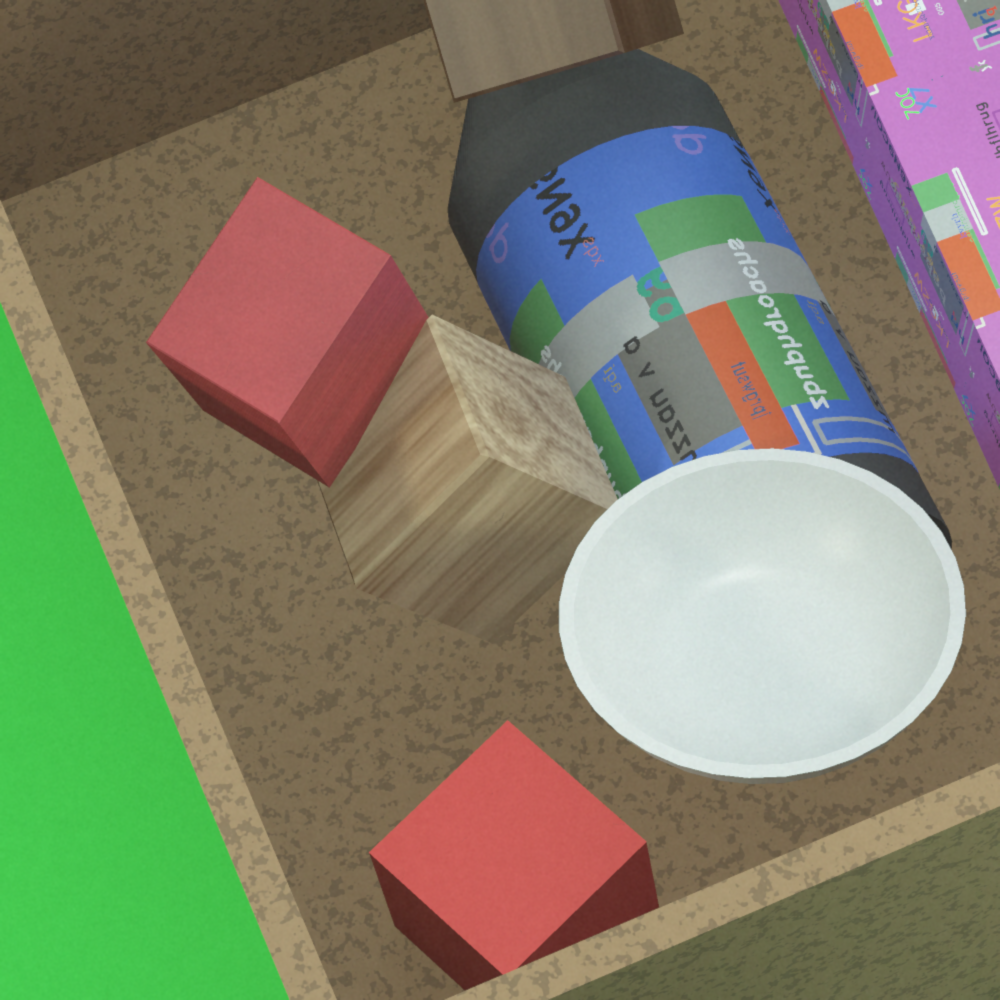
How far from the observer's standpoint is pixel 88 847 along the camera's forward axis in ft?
3.042

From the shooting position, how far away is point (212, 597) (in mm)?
950

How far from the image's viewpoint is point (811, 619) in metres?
0.856

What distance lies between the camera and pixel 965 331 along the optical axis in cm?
83.4

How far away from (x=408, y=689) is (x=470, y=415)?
97mm

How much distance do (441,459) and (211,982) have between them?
5.29 inches

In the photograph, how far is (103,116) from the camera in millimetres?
995

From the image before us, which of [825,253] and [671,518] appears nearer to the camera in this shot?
[671,518]

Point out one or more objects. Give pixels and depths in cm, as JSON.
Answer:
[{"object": "block", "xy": [510, 864], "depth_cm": 86.6}]

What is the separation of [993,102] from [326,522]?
0.659 ft

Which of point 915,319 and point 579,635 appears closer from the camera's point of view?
point 579,635

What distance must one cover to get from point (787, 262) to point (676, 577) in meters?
0.089

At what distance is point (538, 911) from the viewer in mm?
861

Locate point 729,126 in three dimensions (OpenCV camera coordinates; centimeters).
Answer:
(5.2, -8.4, 93.8)

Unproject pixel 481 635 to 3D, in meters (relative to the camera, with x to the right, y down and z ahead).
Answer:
(-0.004, 0.029, 0.892)

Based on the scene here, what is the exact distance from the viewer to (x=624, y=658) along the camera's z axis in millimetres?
847

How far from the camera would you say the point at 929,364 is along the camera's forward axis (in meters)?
0.958

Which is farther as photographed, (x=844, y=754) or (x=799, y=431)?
(x=799, y=431)
